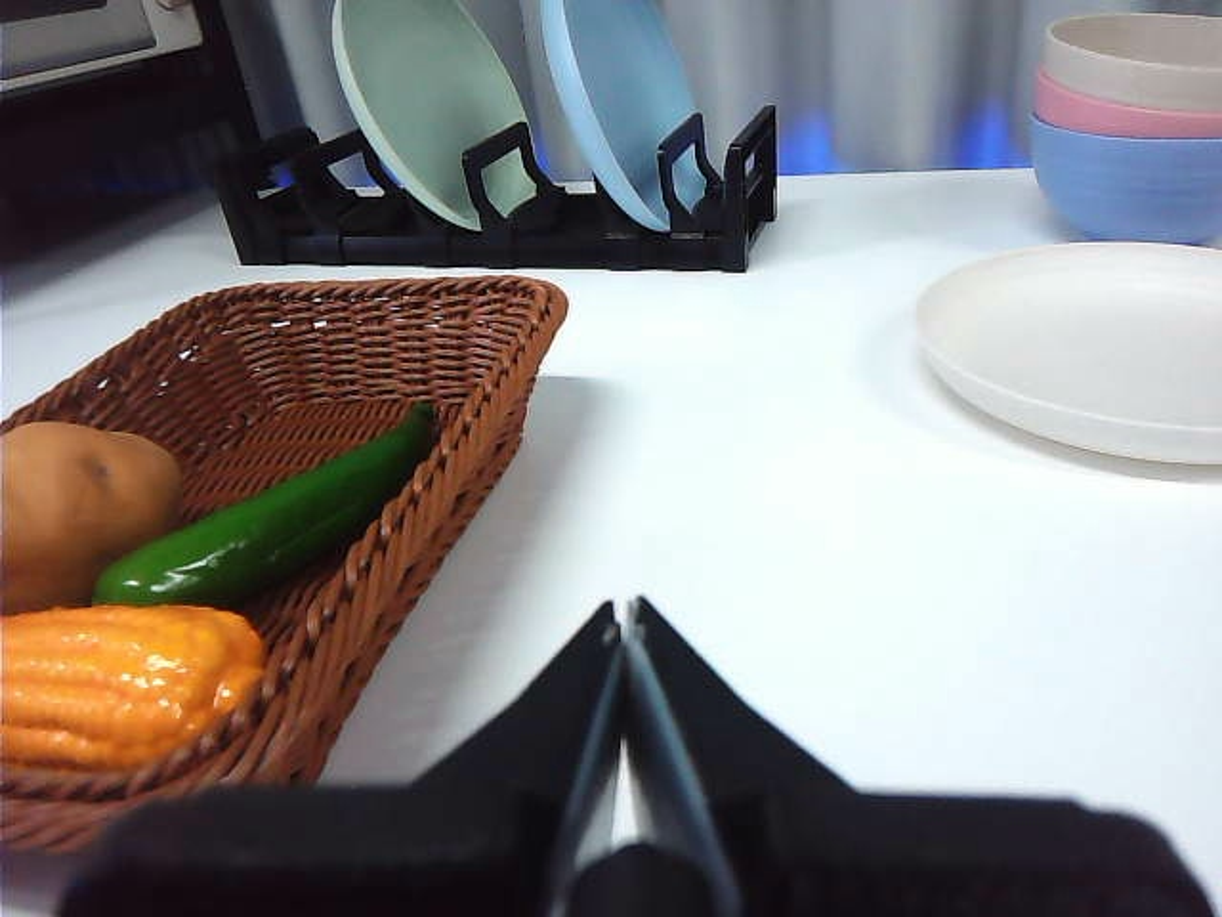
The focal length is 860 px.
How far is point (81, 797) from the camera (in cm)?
17.7
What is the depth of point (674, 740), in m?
0.088
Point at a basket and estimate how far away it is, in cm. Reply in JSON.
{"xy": [480, 409], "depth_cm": 29.9}
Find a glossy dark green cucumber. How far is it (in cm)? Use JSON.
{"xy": [270, 526], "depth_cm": 29.1}
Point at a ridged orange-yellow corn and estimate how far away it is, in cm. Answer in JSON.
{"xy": [115, 684], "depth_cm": 21.9}
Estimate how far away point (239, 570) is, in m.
0.281
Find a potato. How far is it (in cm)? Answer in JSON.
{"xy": [77, 501], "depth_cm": 26.8}
